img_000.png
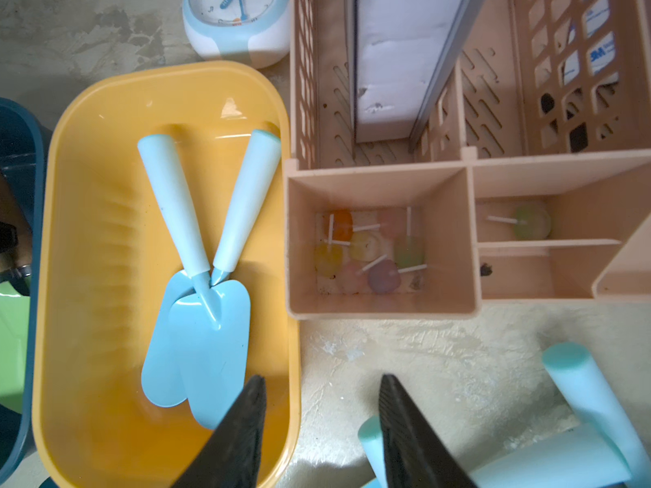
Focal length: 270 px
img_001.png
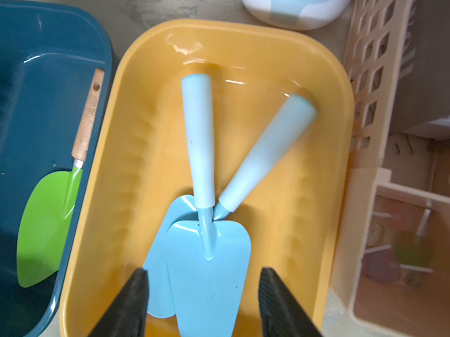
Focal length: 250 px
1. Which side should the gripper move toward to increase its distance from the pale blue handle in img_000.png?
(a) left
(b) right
b
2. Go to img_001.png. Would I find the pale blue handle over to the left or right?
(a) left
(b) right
b
